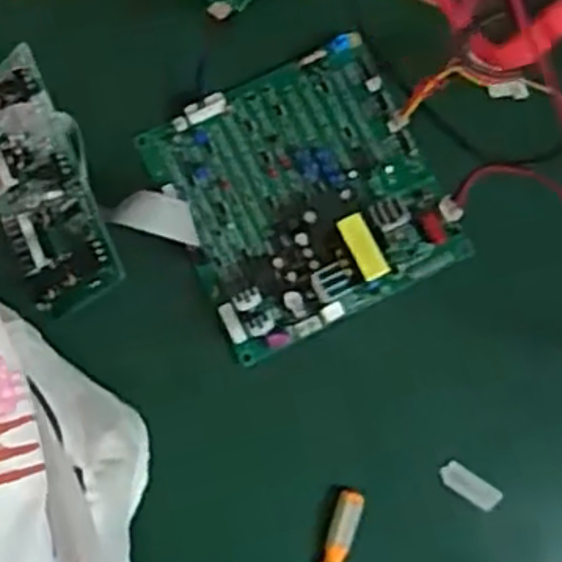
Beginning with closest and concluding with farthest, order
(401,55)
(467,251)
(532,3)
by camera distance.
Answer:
(532,3) < (467,251) < (401,55)

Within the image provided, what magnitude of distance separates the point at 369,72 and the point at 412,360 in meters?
0.20

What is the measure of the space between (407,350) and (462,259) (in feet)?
0.24

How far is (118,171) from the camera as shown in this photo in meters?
0.68

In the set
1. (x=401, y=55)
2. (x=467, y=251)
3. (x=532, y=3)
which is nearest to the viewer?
(x=532, y=3)

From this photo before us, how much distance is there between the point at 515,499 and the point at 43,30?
0.46 metres

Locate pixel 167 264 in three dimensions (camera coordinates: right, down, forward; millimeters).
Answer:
(-82, -13, 658)

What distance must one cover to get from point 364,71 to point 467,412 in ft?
0.81

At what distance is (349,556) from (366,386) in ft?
0.36

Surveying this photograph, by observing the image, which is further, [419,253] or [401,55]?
[401,55]

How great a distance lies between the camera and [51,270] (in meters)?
0.61

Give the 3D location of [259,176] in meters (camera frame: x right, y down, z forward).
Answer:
(-0.015, -0.074, 0.638)

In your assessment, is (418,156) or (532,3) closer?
(532,3)

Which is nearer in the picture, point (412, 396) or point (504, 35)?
point (504, 35)

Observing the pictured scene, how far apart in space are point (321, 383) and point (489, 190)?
17.6 centimetres

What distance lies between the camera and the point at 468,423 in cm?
63.3

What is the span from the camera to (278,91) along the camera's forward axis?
642mm

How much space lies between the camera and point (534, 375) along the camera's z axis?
63.3cm

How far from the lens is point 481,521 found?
62.8 cm

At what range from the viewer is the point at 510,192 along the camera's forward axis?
62.6 centimetres

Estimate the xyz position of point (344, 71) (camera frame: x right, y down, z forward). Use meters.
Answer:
(0.045, -0.149, 0.638)

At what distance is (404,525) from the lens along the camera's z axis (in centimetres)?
62.8

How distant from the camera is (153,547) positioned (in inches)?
24.96
